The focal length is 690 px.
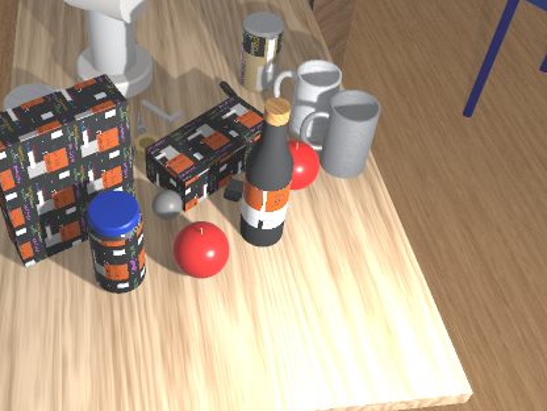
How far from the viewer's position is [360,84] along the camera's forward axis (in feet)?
7.37

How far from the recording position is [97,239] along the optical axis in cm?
78.8

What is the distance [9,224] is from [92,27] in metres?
0.36

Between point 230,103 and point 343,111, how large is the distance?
169 millimetres

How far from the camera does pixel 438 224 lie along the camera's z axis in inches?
74.67

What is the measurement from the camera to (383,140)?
208.8cm

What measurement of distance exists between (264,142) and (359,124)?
194 millimetres

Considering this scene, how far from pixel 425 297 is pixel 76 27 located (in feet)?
2.56

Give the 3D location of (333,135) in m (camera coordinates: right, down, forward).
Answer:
(0.084, -0.101, 0.996)

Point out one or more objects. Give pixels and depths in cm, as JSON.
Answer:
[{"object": "mug", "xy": [310, 95], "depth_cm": 102.2}, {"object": "can", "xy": [261, 52], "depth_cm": 108.7}, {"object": "box", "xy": [57, 164], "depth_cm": 79.1}]

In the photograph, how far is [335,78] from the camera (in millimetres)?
1051

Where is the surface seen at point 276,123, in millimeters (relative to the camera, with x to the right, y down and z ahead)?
(4, -95, 794)

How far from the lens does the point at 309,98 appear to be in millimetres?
1026

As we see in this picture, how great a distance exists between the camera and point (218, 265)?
873 mm

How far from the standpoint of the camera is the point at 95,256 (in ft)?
2.70
